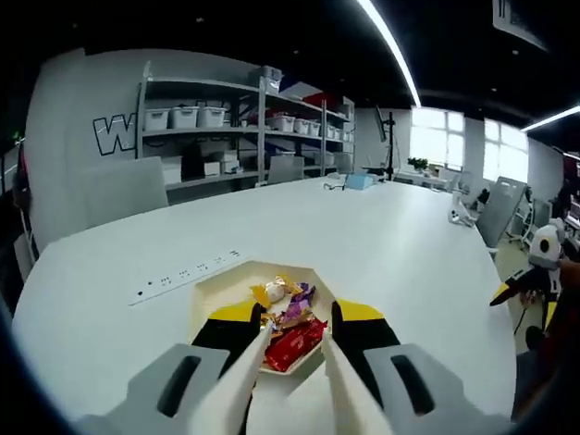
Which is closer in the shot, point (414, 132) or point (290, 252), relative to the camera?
point (290, 252)

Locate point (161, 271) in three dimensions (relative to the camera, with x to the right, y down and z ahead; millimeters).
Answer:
(-265, 111, 328)

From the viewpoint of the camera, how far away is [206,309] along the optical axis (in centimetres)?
24.4

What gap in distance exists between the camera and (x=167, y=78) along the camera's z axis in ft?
3.990

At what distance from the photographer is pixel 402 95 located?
3.783 metres

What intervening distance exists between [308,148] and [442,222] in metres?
3.482

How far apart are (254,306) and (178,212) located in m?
0.743

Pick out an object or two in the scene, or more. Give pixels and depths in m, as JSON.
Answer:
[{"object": "container", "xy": [209, 292], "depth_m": 0.270}]

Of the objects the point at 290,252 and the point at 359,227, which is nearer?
the point at 290,252

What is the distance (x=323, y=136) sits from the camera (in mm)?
3245

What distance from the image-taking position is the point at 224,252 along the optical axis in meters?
0.425

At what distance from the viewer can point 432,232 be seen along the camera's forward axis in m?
0.519

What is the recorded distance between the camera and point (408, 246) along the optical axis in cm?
44.2

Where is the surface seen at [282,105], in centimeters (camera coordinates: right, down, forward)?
(-12.5, -175.8, 270.6)

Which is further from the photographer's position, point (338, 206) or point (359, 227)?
point (338, 206)

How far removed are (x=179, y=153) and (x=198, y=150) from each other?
240 millimetres

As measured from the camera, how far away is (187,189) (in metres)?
2.289

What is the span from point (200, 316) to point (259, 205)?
2.027 ft
